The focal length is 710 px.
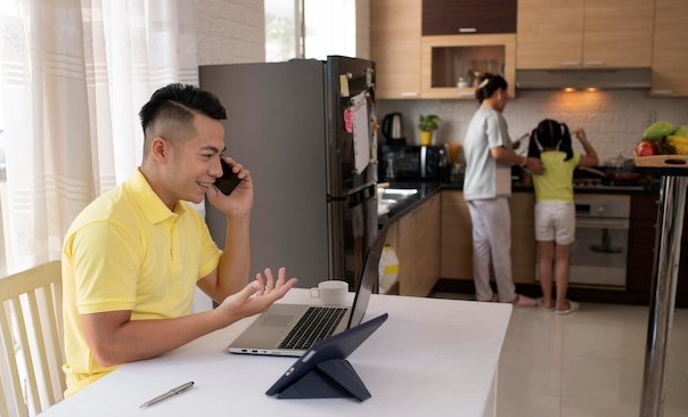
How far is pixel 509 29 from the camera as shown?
16.7 ft

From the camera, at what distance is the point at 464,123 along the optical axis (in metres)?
5.68

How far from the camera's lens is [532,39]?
506 centimetres

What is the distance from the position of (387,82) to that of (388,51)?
0.23m

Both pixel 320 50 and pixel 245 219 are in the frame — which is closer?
pixel 245 219

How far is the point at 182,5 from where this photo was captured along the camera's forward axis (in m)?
2.79

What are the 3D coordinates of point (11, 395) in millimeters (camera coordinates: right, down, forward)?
(-955, 539, 2038)

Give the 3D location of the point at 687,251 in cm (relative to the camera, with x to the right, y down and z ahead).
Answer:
(234, 29, 482)

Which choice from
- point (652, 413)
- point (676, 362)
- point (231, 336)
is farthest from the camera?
point (676, 362)

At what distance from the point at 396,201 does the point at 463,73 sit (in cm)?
129

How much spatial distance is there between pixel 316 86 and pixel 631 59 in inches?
118

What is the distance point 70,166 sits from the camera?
215 cm

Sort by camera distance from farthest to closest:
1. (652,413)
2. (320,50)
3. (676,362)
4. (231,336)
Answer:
(320,50) → (676,362) → (652,413) → (231,336)

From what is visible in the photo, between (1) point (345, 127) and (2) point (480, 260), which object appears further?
(2) point (480, 260)

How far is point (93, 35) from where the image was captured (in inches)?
91.1

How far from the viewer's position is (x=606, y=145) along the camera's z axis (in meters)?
5.40

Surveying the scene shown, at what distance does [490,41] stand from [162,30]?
3.04 m

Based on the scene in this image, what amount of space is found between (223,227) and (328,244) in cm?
46

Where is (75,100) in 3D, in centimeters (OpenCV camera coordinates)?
(-81, -32, 213)

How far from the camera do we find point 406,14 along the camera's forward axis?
5.26 meters

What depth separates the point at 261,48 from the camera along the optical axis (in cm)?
362

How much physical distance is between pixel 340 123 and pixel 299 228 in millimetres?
473

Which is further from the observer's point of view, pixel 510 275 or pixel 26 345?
pixel 510 275
